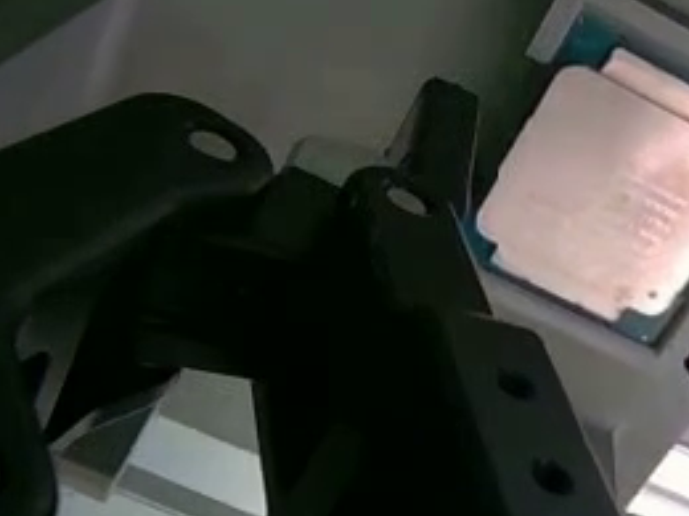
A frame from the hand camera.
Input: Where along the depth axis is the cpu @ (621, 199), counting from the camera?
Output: 189 millimetres or so.
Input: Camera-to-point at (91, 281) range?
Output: About 94 millimetres from the camera.
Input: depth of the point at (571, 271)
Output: Roughly 199 millimetres.
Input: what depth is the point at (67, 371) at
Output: 99 millimetres from the camera.
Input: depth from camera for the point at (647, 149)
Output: Approximately 184 millimetres.
